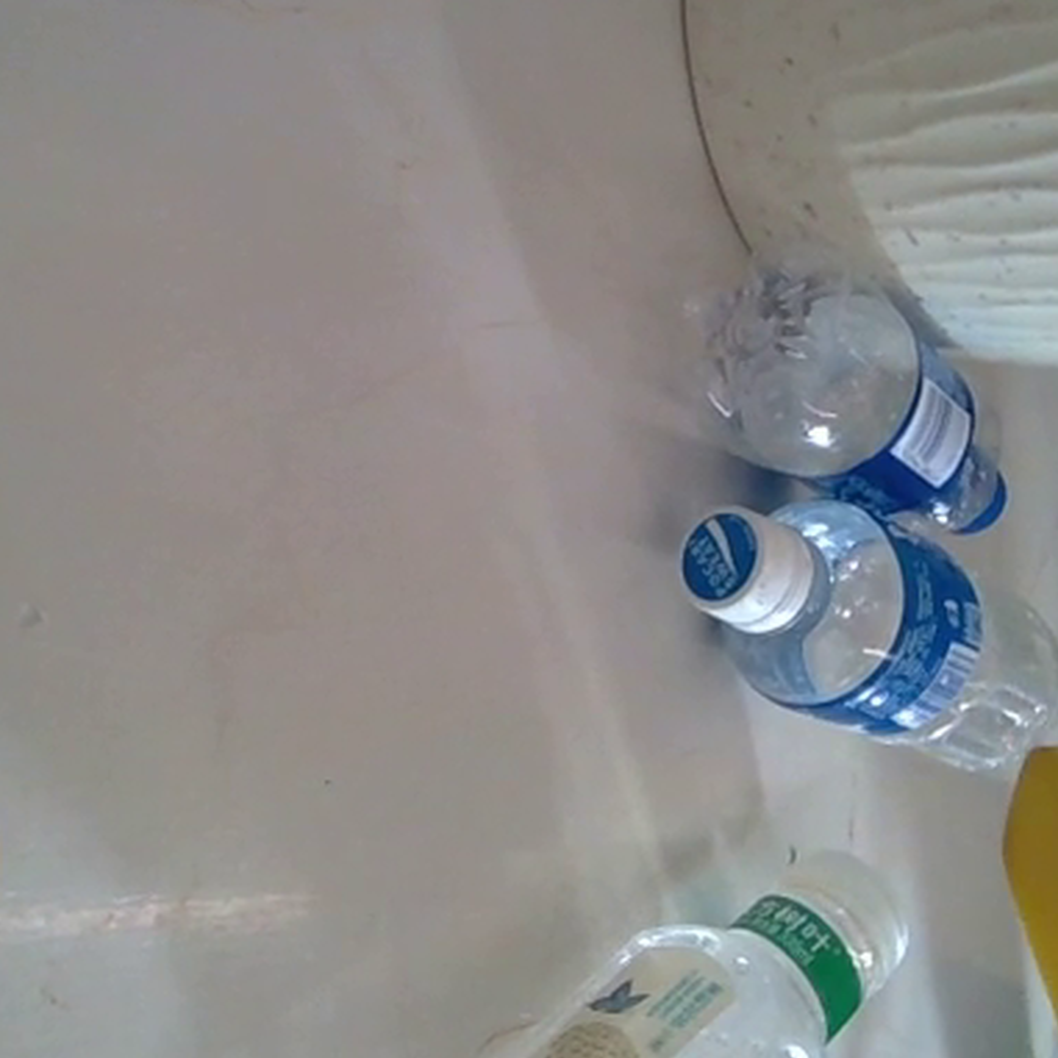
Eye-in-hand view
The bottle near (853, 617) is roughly 5.7 centimeters across.
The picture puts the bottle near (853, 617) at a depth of 29.6 centimeters.
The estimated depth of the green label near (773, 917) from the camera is 31.8 centimeters.
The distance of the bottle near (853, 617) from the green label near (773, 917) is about 9.6 centimeters.
